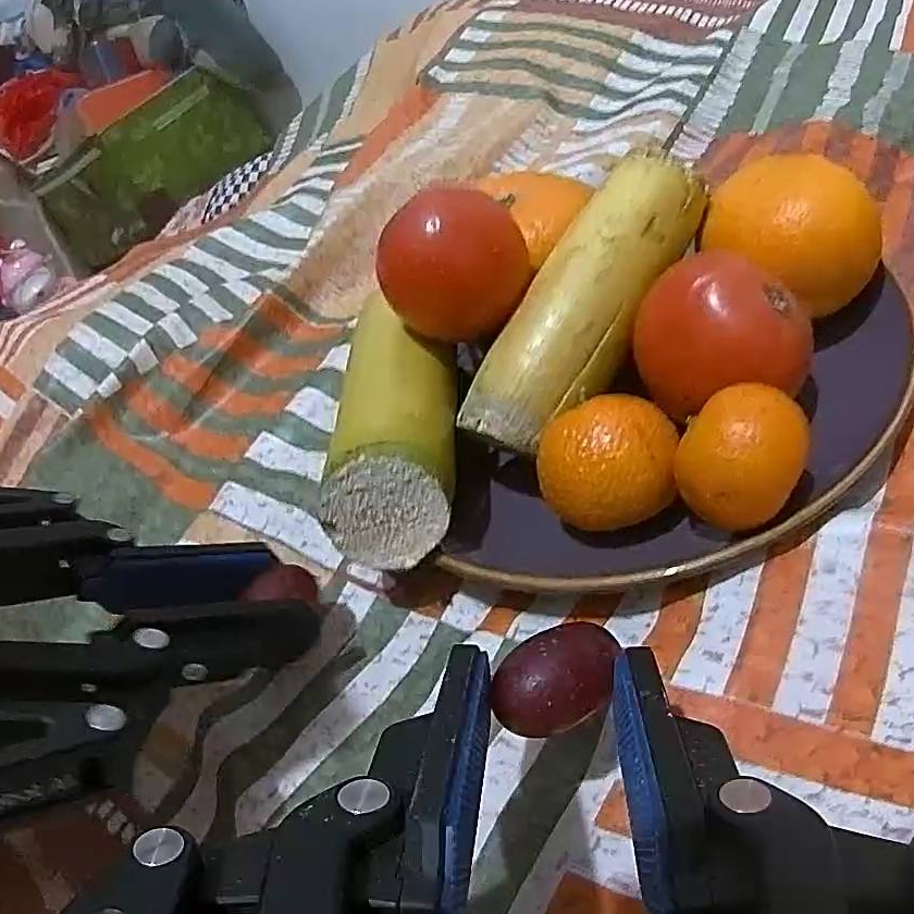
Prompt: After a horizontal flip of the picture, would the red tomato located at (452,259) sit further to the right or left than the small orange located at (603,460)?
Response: Right

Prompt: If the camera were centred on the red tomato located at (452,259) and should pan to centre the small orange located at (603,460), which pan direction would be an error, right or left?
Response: Left

